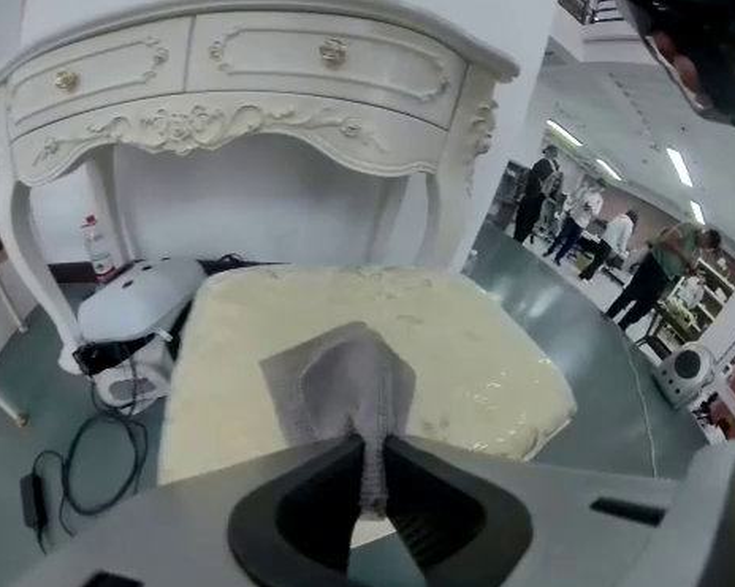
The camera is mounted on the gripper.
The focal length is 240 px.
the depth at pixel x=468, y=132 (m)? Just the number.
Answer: 0.346
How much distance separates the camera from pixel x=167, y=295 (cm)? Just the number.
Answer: 44.0
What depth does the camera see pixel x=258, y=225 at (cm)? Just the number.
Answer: 75.4
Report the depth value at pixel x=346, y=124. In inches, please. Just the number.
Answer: 11.8
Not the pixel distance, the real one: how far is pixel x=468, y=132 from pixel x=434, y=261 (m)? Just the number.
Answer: 0.241
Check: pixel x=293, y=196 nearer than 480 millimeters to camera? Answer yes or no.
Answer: no
